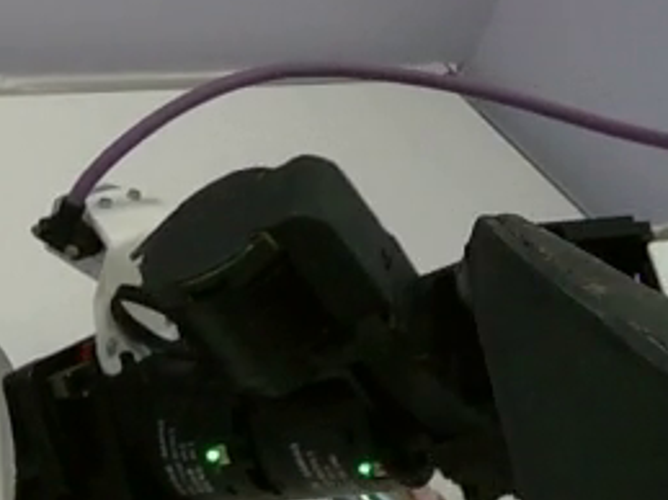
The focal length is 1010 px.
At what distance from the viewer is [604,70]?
1029mm

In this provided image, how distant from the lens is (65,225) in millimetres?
390

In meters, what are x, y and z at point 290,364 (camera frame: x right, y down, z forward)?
(-0.015, 0.036, 0.326)

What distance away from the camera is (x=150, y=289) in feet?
1.026

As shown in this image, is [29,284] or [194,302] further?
[29,284]

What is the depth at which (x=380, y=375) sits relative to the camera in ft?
1.076

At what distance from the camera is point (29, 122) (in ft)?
2.569

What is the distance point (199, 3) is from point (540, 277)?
32.12 inches

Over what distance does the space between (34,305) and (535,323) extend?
0.564 m

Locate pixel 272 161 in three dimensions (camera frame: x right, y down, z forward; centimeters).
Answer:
(-5.4, -7.7, 86.8)

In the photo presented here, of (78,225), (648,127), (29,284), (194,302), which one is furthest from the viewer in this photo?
(648,127)

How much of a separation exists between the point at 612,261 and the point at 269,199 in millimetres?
116

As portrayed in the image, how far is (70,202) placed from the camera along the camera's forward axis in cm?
38.8

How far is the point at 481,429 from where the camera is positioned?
1.079 feet

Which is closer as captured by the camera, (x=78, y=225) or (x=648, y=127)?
(x=78, y=225)

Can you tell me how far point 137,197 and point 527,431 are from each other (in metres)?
0.307

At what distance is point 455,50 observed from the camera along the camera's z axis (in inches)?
45.26

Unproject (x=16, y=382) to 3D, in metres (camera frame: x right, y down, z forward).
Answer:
(-0.121, 0.051, 0.381)

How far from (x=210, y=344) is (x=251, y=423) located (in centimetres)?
4.7

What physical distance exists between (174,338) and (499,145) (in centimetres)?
73.6

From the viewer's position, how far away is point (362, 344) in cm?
32.2

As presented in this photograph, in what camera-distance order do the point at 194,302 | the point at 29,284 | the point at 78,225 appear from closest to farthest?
the point at 194,302 → the point at 78,225 → the point at 29,284
